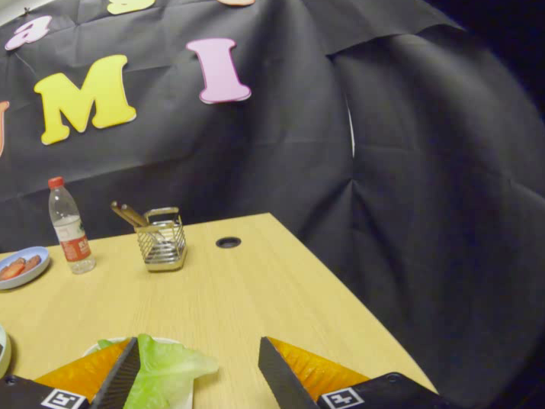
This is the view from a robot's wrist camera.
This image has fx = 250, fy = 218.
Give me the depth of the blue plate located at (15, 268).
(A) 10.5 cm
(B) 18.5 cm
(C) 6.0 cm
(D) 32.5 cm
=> D
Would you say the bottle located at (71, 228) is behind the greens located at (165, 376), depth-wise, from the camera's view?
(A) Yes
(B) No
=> A
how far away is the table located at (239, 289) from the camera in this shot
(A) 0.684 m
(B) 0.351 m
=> B
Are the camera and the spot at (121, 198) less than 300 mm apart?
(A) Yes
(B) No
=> B
